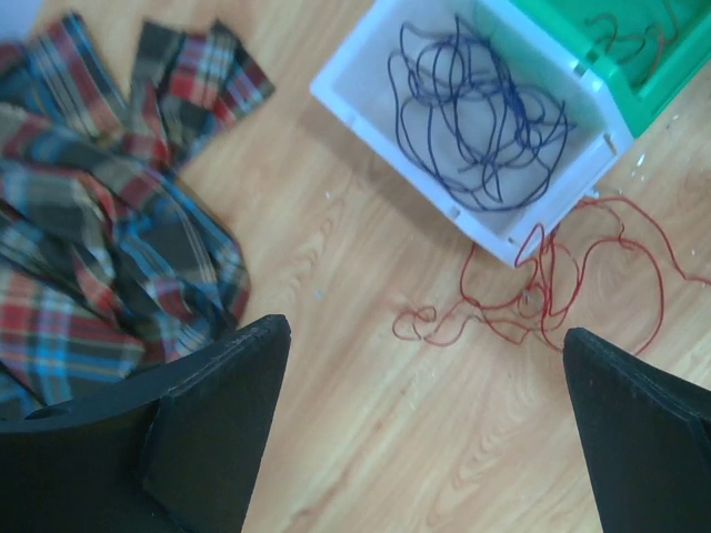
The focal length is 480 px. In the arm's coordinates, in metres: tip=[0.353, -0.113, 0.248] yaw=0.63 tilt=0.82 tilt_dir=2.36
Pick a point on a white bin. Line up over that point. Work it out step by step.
White bin: pixel (350, 88)
Spot straight below the gripper: (478, 274)
Offset right in the image ≈ -0.082 m
Offset up in the image ≈ 0.125 m
Image right, in the arm's axes = (cos(yaw), sin(yaw)) = (cos(0.63), sin(0.63)) = (0.808, 0.589)
Image up, in the arm's axes = (-sin(yaw), cos(yaw)) = (-0.589, 0.808)
Move = offset right · image right + offset up · image up = -0.082 · (0.808, 0.589) + 0.125 · (-0.589, 0.808) = (-0.140, 0.053) m
New position = tip + move = (0.353, -0.113) + (-0.140, 0.053) = (0.213, -0.060) m
Distance to move = √((-0.140)² + 0.053²) = 0.150 m
Already lined up (within 0.02 m)? 0.150 ≥ 0.02, so no
